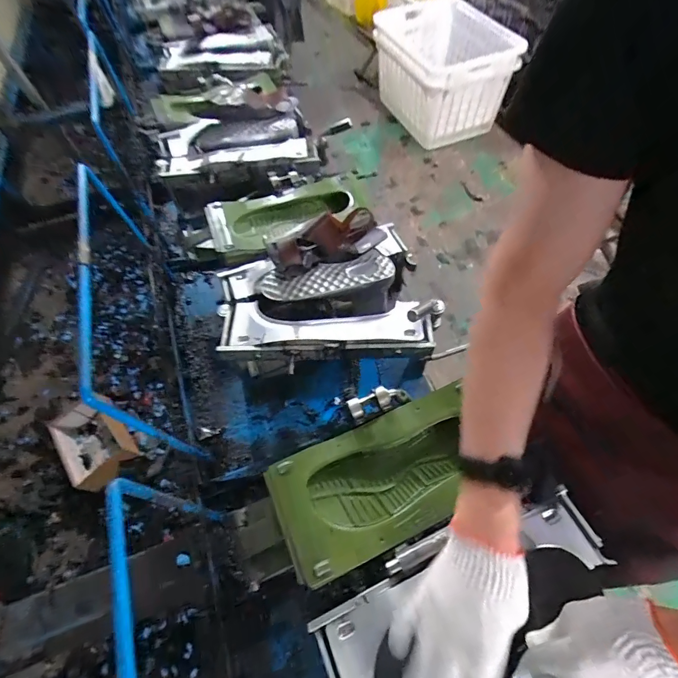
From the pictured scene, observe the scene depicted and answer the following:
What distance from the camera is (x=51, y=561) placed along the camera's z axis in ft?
4.415

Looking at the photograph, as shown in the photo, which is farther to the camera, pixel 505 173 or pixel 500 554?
pixel 505 173

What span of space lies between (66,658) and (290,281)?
1466mm

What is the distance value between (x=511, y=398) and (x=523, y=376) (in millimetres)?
28

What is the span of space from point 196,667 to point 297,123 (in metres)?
1.709

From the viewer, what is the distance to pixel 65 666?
119.0 cm

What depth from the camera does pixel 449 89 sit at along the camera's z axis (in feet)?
7.319

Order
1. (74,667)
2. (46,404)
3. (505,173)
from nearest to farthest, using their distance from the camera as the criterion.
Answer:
(74,667)
(46,404)
(505,173)

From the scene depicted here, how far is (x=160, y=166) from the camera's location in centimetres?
105.6

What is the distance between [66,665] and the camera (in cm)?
119.2

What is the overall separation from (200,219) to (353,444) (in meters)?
0.906

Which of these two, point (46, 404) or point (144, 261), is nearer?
point (46, 404)

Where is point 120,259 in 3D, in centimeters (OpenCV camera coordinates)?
(-140.0, -51.1, 238.0)

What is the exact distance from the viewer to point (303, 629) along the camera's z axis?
23.65 inches

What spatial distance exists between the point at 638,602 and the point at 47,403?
2.262 meters

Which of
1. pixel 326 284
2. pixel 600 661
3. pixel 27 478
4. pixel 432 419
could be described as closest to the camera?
pixel 600 661

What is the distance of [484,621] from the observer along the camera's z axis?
354 millimetres

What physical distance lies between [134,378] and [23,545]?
0.710m

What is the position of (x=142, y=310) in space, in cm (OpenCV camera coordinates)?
(-107.3, -15.6, 202.6)

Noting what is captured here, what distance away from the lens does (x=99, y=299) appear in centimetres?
209.1

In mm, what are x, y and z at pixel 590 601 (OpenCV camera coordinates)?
(274, 286, 406)

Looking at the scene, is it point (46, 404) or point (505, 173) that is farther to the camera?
point (505, 173)

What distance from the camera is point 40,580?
1.310 metres
